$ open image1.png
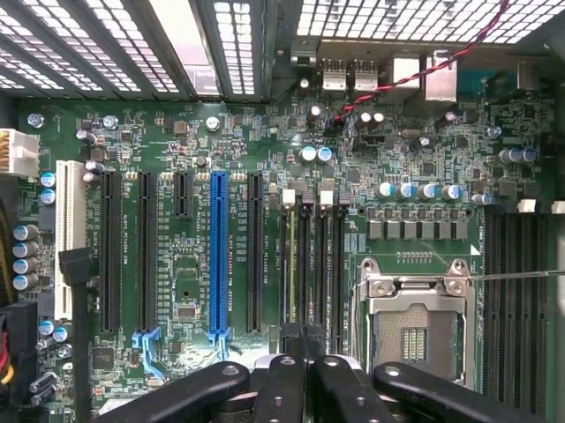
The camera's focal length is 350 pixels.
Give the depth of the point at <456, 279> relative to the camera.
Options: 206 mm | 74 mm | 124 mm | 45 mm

206 mm

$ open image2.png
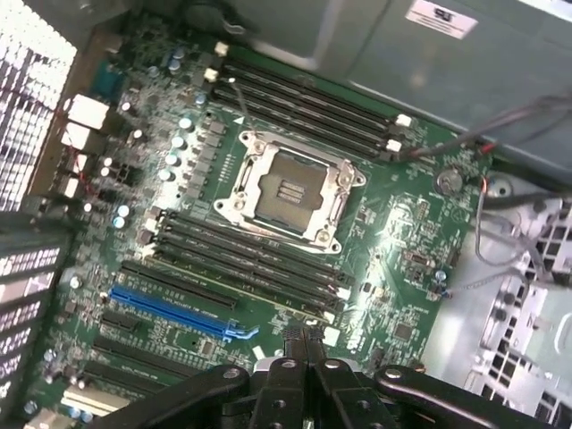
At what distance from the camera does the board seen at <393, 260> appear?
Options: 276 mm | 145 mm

276 mm

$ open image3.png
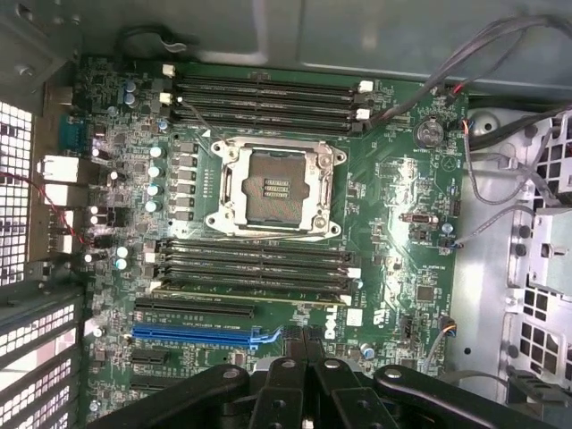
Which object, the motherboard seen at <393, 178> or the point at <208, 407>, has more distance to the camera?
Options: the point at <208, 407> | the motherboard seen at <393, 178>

the motherboard seen at <393, 178>

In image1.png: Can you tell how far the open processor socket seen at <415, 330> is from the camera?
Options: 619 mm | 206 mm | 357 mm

206 mm

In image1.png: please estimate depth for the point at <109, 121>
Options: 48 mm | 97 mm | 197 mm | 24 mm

197 mm

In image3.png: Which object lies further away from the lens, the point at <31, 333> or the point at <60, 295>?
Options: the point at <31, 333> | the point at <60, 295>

the point at <60, 295>

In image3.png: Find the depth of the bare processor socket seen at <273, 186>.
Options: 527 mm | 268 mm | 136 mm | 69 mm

268 mm

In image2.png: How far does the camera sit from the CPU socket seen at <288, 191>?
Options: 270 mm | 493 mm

270 mm

